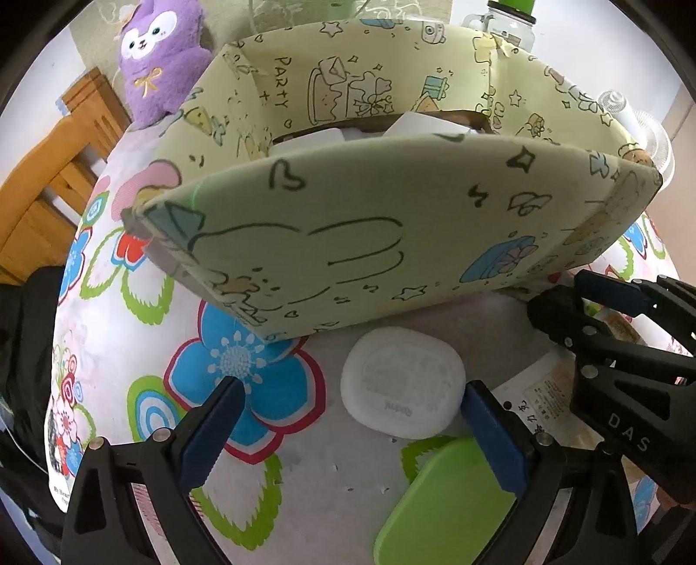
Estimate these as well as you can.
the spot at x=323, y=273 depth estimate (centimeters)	6.6
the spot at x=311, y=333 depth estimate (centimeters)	11.7
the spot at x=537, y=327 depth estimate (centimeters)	11.9
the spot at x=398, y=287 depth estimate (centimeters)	8.5
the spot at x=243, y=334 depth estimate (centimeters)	12.6
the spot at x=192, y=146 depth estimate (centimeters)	5.0
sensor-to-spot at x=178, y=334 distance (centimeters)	12.7
